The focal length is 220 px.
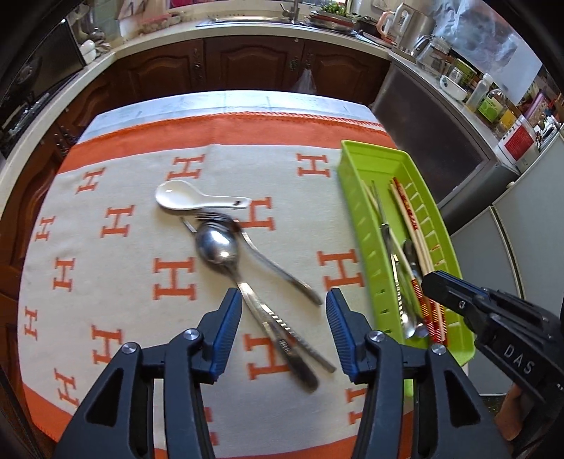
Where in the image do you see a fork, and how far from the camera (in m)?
(268, 261), 0.215 m

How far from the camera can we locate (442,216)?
1.860 ft

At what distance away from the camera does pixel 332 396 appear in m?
0.164

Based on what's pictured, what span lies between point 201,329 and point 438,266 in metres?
0.273

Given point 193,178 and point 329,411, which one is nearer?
point 329,411

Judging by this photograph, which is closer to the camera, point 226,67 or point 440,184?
point 440,184

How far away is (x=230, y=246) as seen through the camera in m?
0.209

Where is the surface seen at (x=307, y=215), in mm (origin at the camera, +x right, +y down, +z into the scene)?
(31, -27, 249)

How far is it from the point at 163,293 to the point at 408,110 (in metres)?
0.898

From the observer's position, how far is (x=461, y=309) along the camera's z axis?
9.6cm

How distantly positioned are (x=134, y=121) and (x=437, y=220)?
531mm

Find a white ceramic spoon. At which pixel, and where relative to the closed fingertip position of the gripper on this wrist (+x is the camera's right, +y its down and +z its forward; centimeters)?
[190,198], offset (-10.3, -8.2, 10.1)

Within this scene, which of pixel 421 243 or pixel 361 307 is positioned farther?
pixel 421 243

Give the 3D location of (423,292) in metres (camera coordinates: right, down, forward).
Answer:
(0.106, 0.039, 0.132)

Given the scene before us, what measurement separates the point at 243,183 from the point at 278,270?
118 mm

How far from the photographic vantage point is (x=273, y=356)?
177 millimetres

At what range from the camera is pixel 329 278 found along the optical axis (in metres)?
0.218

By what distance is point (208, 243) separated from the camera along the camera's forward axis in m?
0.208

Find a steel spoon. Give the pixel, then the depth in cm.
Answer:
(217, 244), 20.8 cm

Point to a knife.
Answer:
[296,335]

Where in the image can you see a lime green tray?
(356, 155)

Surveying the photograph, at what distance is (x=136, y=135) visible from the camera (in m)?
0.280
